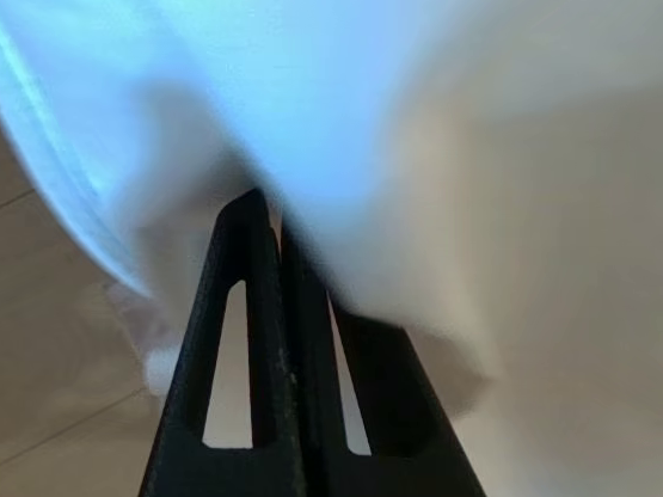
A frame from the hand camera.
In the real scene, pixel column 60, row 332 and pixel column 112, row 366 are separated by 6 centimeters, point to point.
From the lens, pixel column 41, row 482 is about 70 centimeters away.
The picture puts pixel column 112, row 366 at a depth of 70 centimeters.
The distance separating pixel column 77, row 458 and pixel column 41, row 482 is roughly 4 centimeters.
Relative to the camera, pixel column 77, row 458 sits at a depth of 71 centimeters.
The z-distance from the camera to pixel column 60, row 332 is 68 centimeters.
Along the camera's viewing axis, pixel column 35, row 318 is 67 centimeters out.
